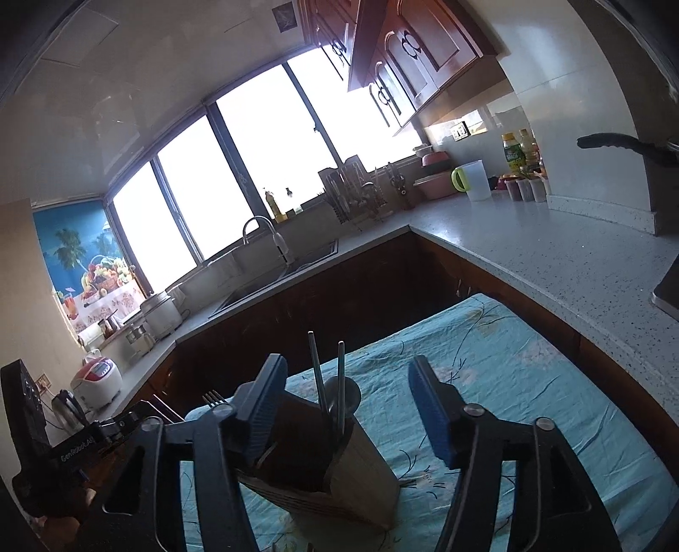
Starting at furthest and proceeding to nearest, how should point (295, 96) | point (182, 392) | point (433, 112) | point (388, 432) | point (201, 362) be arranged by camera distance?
point (295, 96)
point (201, 362)
point (182, 392)
point (433, 112)
point (388, 432)

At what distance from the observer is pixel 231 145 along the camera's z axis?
1.59 metres

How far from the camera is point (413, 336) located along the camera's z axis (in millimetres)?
462

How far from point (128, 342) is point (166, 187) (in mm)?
1249

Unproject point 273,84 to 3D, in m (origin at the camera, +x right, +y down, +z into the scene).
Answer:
(-0.534, -1.547, 1.447)

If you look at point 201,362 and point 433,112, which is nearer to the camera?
point 433,112

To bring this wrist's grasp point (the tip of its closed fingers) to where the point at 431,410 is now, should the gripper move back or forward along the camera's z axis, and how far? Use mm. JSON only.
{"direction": "back", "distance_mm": 46}

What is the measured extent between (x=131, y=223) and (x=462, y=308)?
258.1cm

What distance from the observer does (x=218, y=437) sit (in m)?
0.06

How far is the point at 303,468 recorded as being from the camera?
0.19 metres

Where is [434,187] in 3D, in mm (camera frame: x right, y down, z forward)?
(494, -574, 1309)

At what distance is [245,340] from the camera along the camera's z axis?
1281 mm

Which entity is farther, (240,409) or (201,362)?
(201,362)

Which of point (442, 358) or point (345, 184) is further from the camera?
point (345, 184)

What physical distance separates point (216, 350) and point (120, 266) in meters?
1.42

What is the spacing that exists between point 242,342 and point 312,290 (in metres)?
0.48

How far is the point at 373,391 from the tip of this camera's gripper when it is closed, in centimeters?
29.5

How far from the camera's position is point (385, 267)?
116.5 cm

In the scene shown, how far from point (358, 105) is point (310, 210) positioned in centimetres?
88.1

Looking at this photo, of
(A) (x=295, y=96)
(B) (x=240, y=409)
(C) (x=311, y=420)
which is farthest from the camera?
(A) (x=295, y=96)

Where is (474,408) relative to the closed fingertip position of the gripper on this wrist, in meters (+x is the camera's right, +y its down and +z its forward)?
(0.043, 0.003, -0.055)

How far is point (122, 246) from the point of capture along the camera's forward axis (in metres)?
1.73

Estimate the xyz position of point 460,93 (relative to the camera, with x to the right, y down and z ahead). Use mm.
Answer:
(468, -802, 754)

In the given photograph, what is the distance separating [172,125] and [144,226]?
2.968 feet

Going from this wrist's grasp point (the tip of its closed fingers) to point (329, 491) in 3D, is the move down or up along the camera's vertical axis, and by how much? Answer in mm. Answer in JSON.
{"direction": "down", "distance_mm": 101}

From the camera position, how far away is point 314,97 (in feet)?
4.94

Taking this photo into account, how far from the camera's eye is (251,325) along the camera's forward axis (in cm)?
125.6
